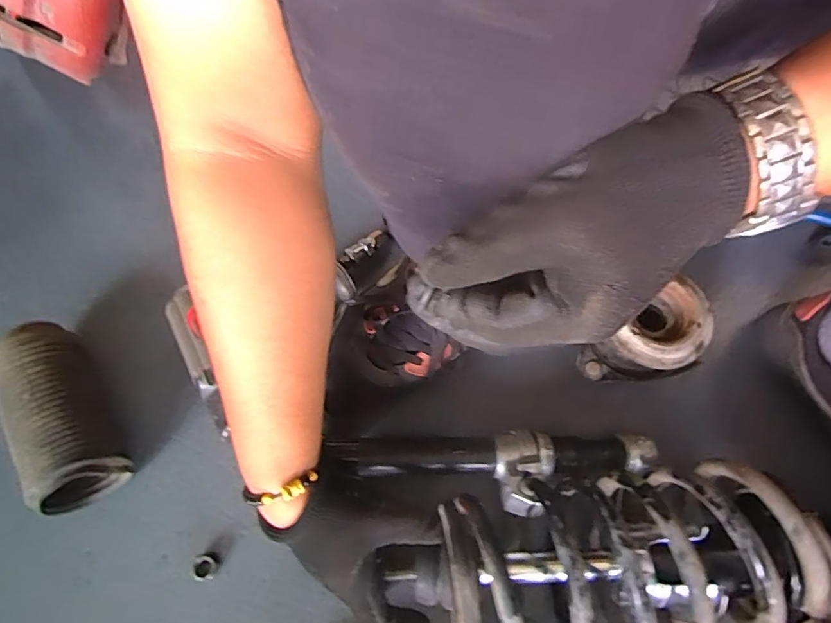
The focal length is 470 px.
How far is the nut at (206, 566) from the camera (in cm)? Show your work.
Opposite edges: (205, 552), (205, 580)
Actual size ≈ 2.4 cm
Size in pixels = 580 − 552 = 28 px
Distance from the camera = focal length × actual size ÷ size in pixels = 470 × 2.4 ÷ 28 = 40.3 cm
